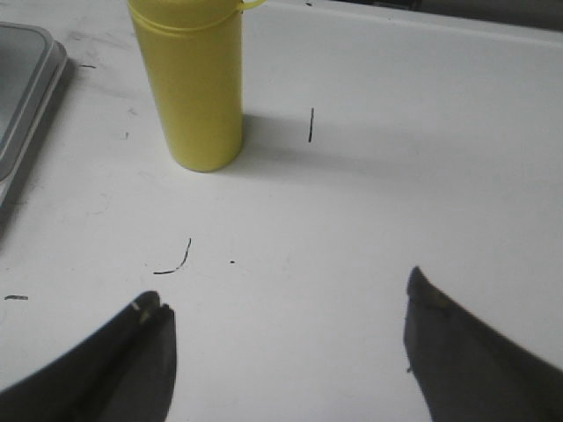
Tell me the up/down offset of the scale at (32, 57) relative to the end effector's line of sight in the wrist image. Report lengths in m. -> up 0.056 meters
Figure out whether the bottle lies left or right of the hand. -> left
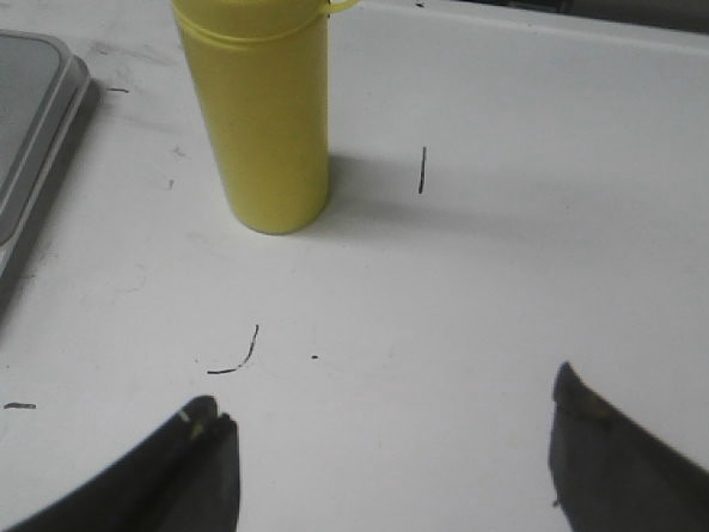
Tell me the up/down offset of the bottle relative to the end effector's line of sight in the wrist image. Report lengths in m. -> up 0.070 meters
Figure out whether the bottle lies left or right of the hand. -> left
